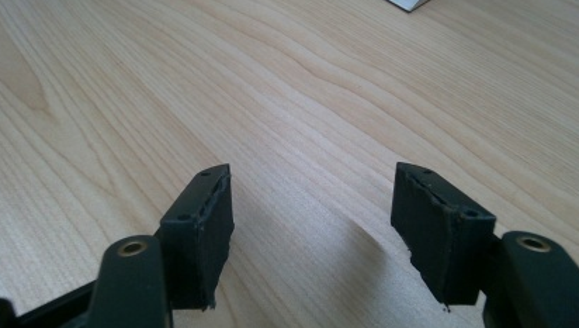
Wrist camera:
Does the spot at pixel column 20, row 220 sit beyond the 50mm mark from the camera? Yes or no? Yes
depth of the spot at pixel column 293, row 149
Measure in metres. 0.133
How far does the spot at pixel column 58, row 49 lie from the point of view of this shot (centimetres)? 14.7
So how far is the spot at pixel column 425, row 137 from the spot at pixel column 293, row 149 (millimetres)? 65
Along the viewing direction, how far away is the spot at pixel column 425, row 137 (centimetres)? 14.6
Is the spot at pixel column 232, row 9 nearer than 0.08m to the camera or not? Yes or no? No
